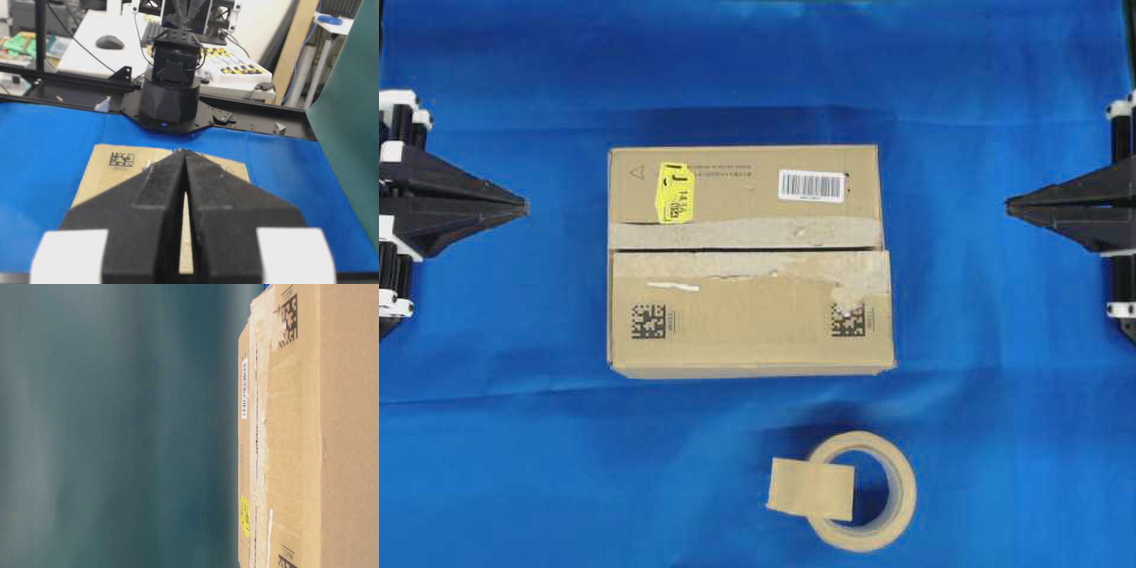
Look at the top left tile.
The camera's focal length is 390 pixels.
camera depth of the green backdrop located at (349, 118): 75.5 centimetres.
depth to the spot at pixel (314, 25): 289.4 centimetres.
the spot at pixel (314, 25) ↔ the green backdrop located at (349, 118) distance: 239.3 centimetres.
